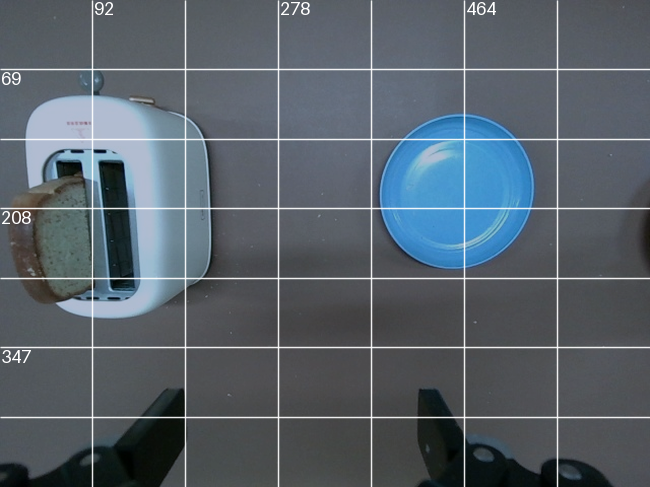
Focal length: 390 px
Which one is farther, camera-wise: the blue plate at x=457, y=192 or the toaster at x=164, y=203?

the blue plate

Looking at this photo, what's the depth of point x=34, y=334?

58.2 cm

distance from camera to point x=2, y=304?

57.4 cm

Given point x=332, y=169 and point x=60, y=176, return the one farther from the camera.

point x=332, y=169

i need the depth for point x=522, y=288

55.4 cm

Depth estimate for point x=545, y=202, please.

53.2 cm

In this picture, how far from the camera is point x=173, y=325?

57.5 cm

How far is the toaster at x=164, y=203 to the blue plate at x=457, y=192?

36.3 cm

